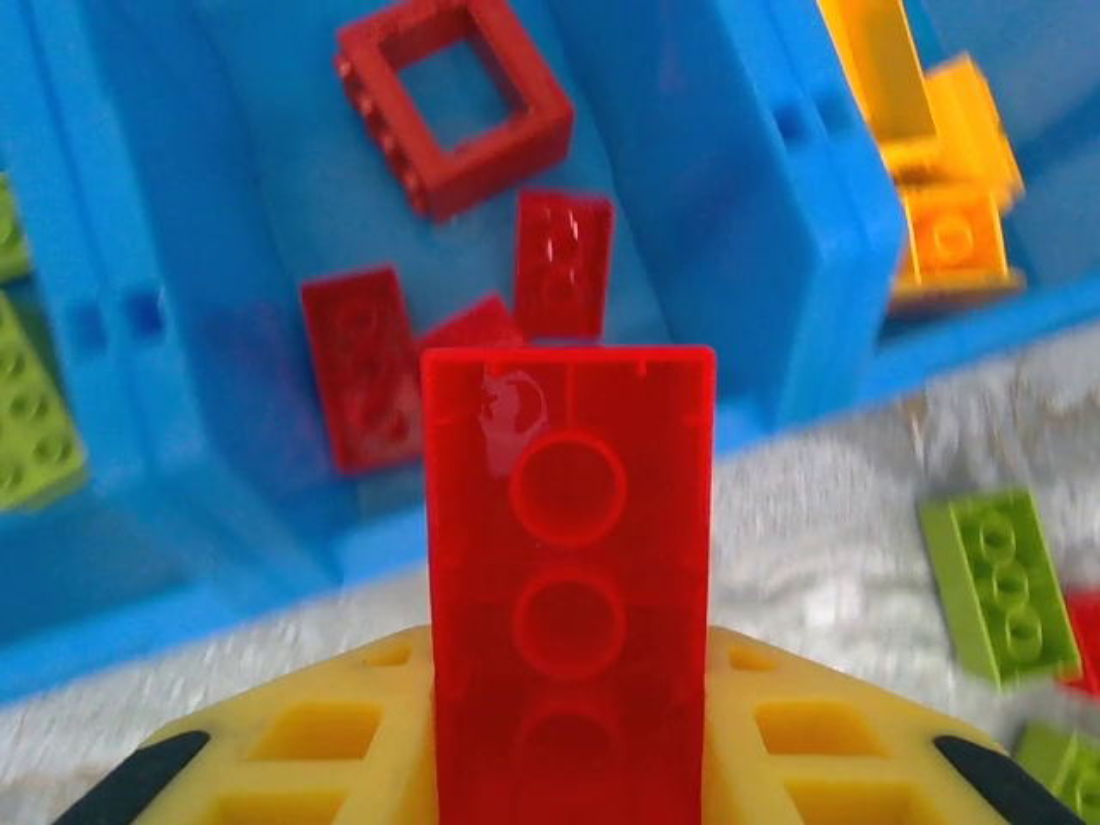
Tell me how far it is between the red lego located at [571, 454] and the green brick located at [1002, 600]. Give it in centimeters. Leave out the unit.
23.1

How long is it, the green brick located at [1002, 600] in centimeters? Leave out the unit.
6.4

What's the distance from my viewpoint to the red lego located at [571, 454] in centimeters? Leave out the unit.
7.0

